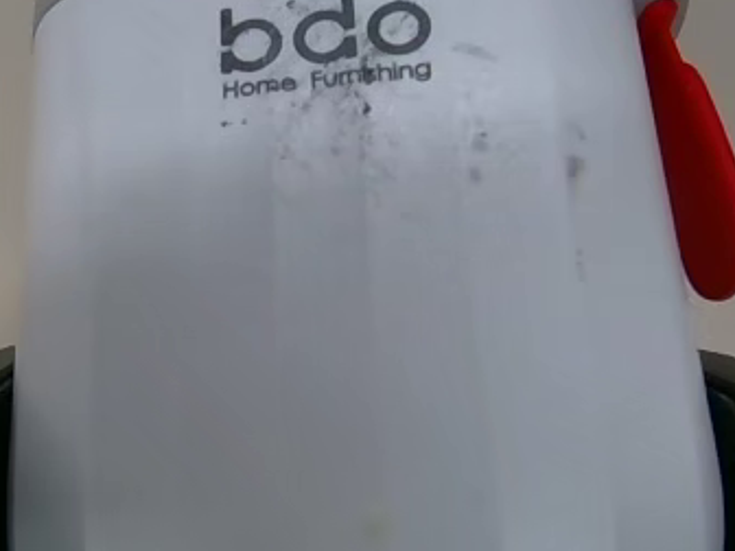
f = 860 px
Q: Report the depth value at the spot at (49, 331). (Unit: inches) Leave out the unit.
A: 3
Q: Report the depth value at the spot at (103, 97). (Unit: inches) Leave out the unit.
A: 3
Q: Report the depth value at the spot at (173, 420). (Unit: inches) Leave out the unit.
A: 3
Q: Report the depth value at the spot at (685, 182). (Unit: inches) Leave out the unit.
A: 4
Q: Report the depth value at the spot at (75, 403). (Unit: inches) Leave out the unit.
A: 3
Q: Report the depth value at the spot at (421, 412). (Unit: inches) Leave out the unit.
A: 3
